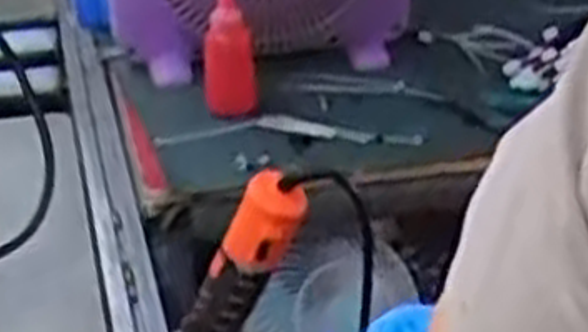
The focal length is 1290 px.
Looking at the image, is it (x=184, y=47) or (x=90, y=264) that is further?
(x=184, y=47)

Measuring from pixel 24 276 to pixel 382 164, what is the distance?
33.0cm

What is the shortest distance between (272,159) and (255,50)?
132 millimetres

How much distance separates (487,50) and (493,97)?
0.169 metres

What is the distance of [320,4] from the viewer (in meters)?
1.255

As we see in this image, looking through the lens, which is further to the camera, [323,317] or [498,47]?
[498,47]

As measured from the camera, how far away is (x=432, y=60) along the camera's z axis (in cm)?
138.7

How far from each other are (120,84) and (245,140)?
0.206 m

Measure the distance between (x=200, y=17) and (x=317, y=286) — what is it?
298 millimetres

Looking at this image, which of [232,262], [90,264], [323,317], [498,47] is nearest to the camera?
[232,262]

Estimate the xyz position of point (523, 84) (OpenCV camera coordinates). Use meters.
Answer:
(0.220, -0.078, 1.252)

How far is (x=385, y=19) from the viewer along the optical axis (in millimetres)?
1333

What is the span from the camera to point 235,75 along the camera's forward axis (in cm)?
121.8

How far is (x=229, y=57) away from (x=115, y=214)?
0.190 metres

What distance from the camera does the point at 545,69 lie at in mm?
1268

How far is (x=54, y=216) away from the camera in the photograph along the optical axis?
3.539 ft

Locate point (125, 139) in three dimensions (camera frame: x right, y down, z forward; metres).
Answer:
(-0.159, -0.025, 1.214)

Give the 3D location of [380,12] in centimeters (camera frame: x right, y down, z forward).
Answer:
(8.8, -15.6, 132.7)

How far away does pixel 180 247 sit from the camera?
43.14 inches

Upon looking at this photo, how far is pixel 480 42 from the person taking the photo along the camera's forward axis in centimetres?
137.9

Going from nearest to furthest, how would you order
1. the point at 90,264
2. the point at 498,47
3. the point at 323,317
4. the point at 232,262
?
the point at 232,262 → the point at 90,264 → the point at 323,317 → the point at 498,47

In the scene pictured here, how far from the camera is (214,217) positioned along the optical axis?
1.097 m
